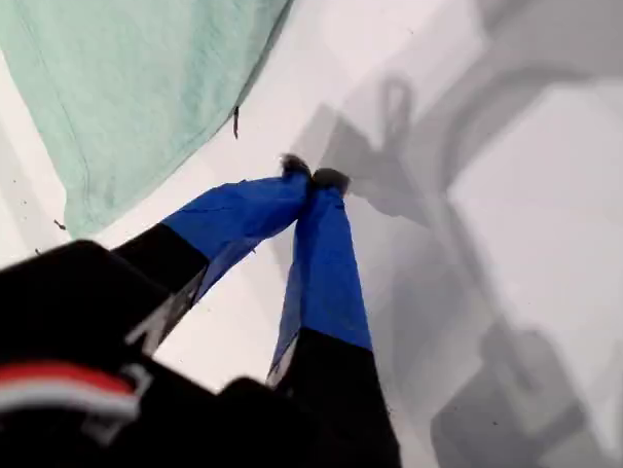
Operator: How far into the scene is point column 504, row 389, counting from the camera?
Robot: 15.2 cm
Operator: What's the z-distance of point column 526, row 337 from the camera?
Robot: 14.5 cm
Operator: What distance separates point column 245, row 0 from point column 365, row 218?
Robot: 8.0 cm
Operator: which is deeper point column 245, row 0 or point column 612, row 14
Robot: point column 245, row 0
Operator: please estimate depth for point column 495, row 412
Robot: 15.5 cm
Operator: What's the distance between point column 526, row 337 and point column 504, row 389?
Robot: 1.9 cm
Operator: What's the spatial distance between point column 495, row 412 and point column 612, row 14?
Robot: 11.2 cm
